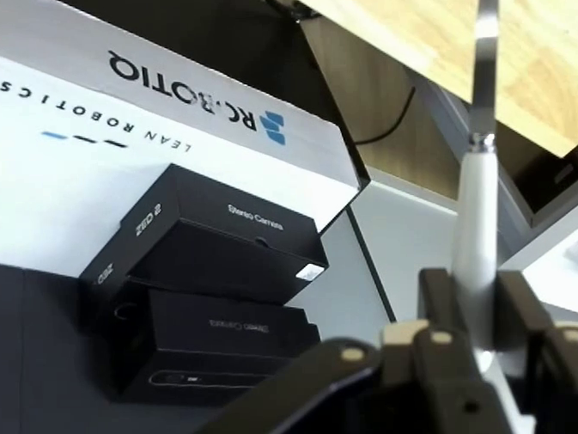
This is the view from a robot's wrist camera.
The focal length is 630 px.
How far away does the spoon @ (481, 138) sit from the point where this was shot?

6.0 inches.

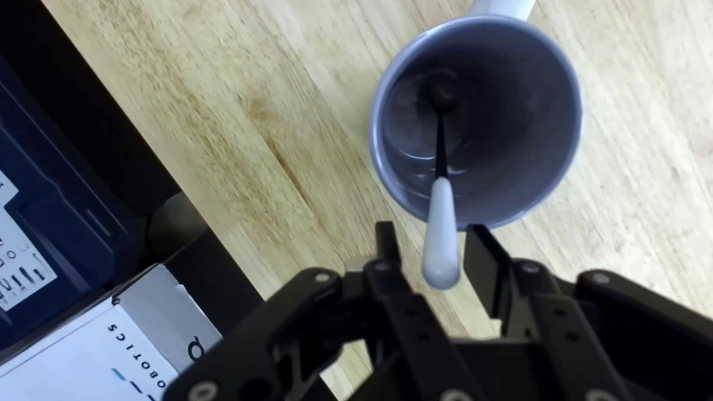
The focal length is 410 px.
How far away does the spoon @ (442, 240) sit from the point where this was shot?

5.7 inches.

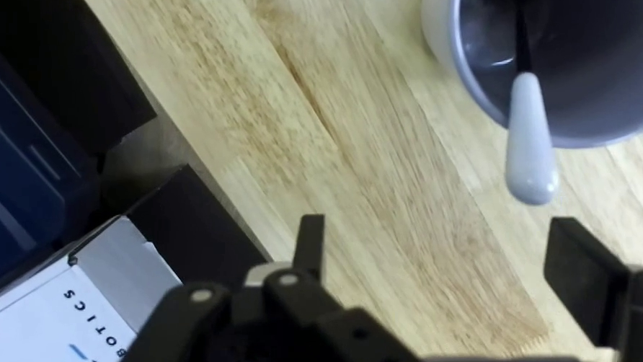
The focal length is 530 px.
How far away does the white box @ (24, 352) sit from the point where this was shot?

20.5 inches.

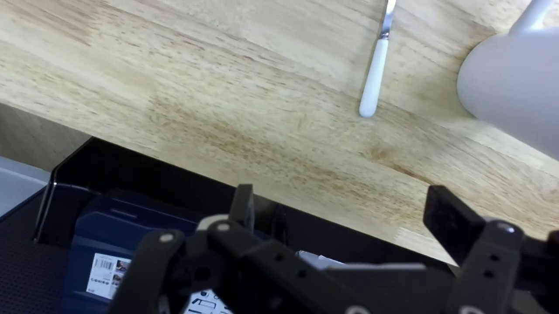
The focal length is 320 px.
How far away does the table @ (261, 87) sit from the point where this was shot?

10.2 inches.

